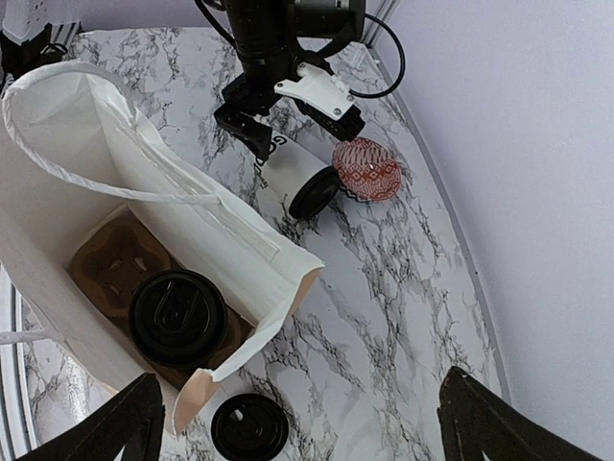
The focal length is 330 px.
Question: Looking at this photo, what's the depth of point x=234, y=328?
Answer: 13.6 inches

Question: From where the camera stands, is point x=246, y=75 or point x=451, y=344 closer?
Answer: point x=246, y=75

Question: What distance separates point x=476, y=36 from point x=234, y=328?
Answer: 25.1 inches

